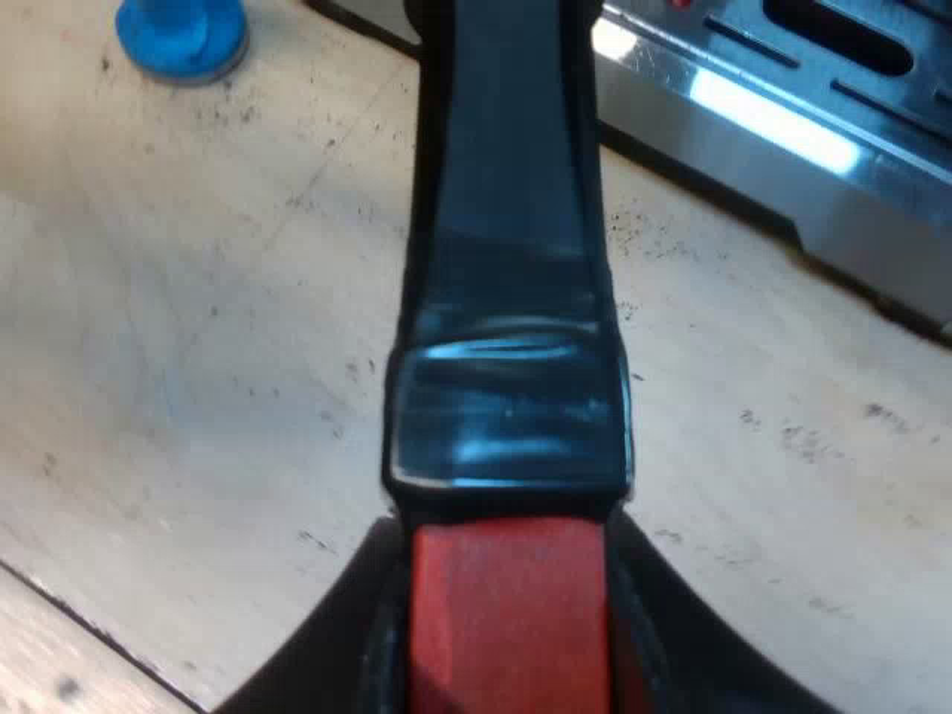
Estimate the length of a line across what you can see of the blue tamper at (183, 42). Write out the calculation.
Real size ≈ 4.9 cm
Edges: (119, 42), (247, 42)
Size in the image = 247 - 119 = 128 px
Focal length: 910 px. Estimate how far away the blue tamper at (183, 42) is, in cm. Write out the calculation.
Distance from the camera = focal length · real size / size in the image = 910 · 4.9 / 128 = 34.8 cm
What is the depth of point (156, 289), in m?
0.339
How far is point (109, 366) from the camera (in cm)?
32.8
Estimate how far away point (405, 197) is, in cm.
35.8
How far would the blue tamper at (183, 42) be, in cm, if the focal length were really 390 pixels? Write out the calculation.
Distance from the camera = focal length · real size / size in the image = 390 · 4.9 / 128 = 14.9 cm
